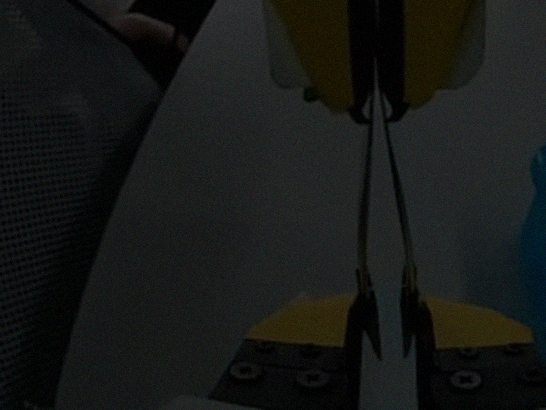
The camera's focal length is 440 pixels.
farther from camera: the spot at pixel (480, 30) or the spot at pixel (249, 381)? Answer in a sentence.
Seen from the camera, of the spot at pixel (480, 30) and the spot at pixel (249, 381) the further one is the spot at pixel (249, 381).
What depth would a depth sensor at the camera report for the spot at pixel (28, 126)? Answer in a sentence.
The z-distance from the camera to the spot at pixel (28, 126) is 22.1 centimetres.
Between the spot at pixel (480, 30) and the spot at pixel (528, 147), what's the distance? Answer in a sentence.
The real-world distance between the spot at pixel (480, 30) and the spot at pixel (528, 147) is approximately 20.5 centimetres.
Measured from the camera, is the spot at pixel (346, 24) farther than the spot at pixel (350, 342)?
No.
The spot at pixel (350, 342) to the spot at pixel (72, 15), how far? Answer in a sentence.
The distance from the spot at pixel (350, 342) to the spot at pixel (72, 15) is 24.5 centimetres.
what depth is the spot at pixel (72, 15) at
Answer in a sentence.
From the lens, the spot at pixel (72, 15) is about 23.7 centimetres away.
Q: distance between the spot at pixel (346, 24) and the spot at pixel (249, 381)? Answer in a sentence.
The segment joining the spot at pixel (346, 24) and the spot at pixel (249, 381) has a length of 6.4 centimetres.
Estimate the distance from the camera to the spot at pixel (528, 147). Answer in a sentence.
The image puts the spot at pixel (528, 147) at a depth of 21.5 centimetres.
